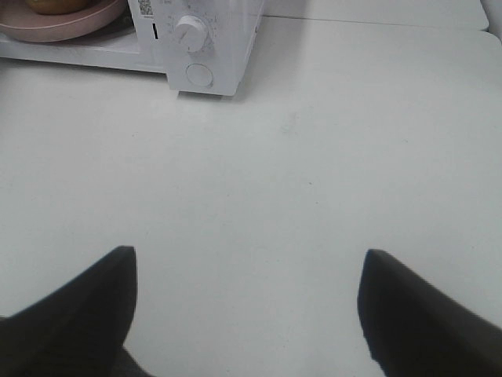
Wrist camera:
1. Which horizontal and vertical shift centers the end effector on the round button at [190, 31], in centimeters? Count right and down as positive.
(-6.0, -6.4)
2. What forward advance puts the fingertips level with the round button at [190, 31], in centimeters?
36.7
